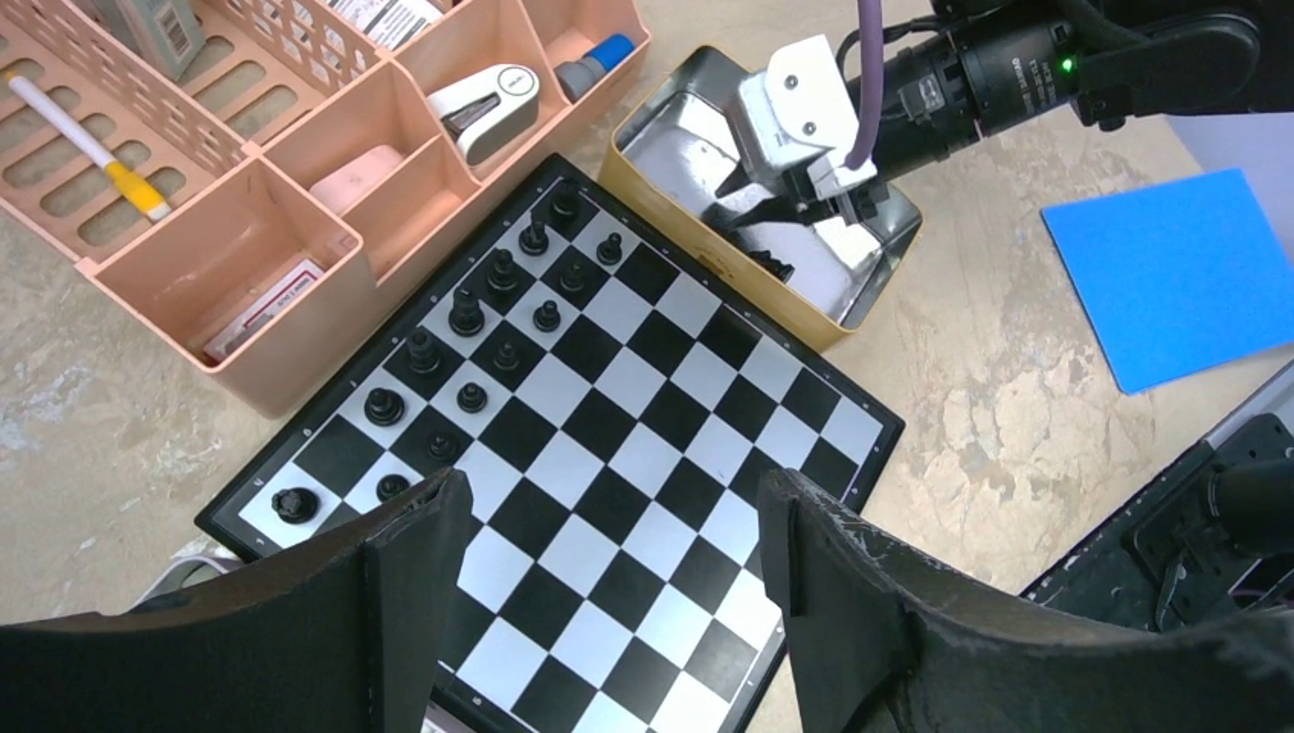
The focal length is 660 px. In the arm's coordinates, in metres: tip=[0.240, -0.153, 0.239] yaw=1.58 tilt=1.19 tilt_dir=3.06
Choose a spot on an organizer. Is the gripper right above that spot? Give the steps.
Organizer: at (289, 98)
Going straight down, the gripper lands at: (542, 555)
Gap right in the image ≈ -0.168 m
Gap up in the image ≈ 0.260 m
Image right, in the arm's axes = (cos(yaw), sin(yaw)) = (cos(1.58), sin(1.58)) = (-0.009, 1.000)
Image up, in the arm's axes = (-sin(yaw), cos(yaw)) = (-1.000, -0.009)
Move = gap right × image right + gap up × image up = -0.168 × (-0.009, 1.000) + 0.260 × (-1.000, -0.009) = (-0.258, -0.170) m
Target = tip + move = (0.240, -0.153) + (-0.258, -0.170) = (-0.018, -0.323) m
Length of the move = √((-0.258)² + (-0.170)²) = 0.309 m
Lined up (within 0.02 m)? 0.309 ≥ 0.02, so no
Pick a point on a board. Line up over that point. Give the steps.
Board: at (653, 400)
Going straight down, the gripper lands at: (542, 555)
Gap right in the image ≈ 0.058 m
Gap up in the image ≈ 0.087 m
Image right, in the arm's axes = (cos(yaw), sin(yaw)) = (cos(1.58), sin(1.58)) = (-0.009, 1.000)
Image up, in the arm's axes = (-sin(yaw), cos(yaw)) = (-1.000, -0.009)
Move = gap right × image right + gap up × image up = 0.058 × (-0.009, 1.000) + 0.087 × (-1.000, -0.009) = (-0.088, 0.057) m
Target = tip + move = (0.240, -0.153) + (-0.088, 0.057) = (0.152, -0.096) m
Length of the move = √((-0.088)² + 0.057²) = 0.105 m
Lined up before the move (within 0.02 m)? 0.105 ≥ 0.02, so no
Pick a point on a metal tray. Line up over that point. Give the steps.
Metal tray: at (676, 138)
Going straight down, the gripper lands at: (542, 555)
Gap right in the image ≈ 0.074 m
Gap up in the image ≈ 0.279 m
Image right, in the arm's axes = (cos(yaw), sin(yaw)) = (cos(1.58), sin(1.58)) = (-0.009, 1.000)
Image up, in the arm's axes = (-sin(yaw), cos(yaw)) = (-1.000, -0.009)
Move = gap right × image right + gap up × image up = 0.074 × (-0.009, 1.000) + 0.279 × (-1.000, -0.009) = (-0.280, 0.071) m
Target = tip + move = (0.240, -0.153) + (-0.280, 0.071) = (-0.040, -0.082) m
Length of the move = √((-0.280)² + 0.071²) = 0.289 m
Lined up before the move (within 0.02 m)? 0.289 ≥ 0.02, so no
